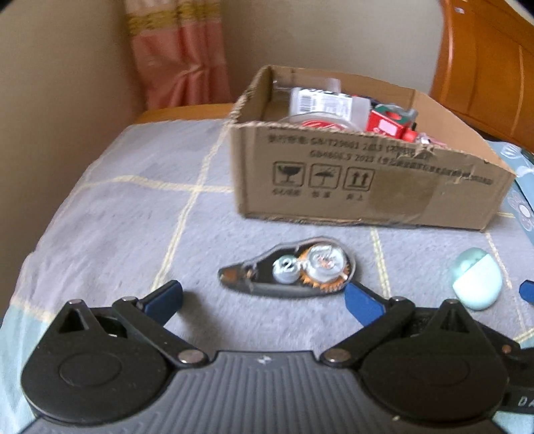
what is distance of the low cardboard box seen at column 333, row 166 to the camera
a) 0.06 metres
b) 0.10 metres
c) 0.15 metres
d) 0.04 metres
c) 0.15 metres
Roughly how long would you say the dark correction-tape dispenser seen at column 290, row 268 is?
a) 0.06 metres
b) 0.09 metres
b) 0.09 metres
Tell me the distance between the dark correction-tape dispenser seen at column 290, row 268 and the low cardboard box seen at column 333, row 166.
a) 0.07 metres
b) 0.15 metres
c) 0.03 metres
a) 0.07 metres
